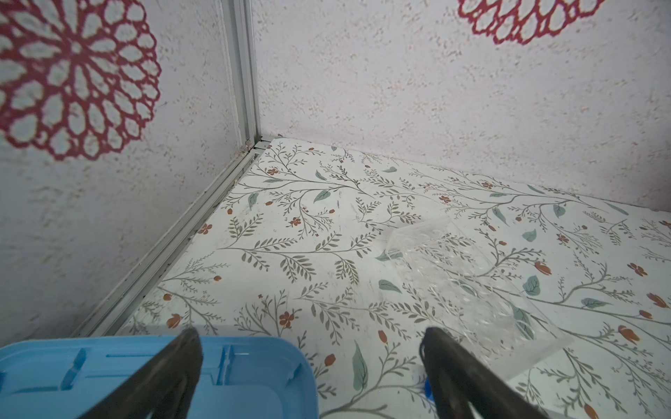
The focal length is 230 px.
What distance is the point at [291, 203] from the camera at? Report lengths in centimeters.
Roughly 31.9 cm.

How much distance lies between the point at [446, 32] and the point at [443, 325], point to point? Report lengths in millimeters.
Roughly 356 mm.

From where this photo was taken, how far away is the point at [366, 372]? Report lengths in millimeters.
Roughly 184 mm.

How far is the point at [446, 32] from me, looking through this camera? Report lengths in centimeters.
Roughly 32.8 cm.

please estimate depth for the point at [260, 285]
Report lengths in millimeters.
Roughly 231 mm.

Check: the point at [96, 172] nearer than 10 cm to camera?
Nope.

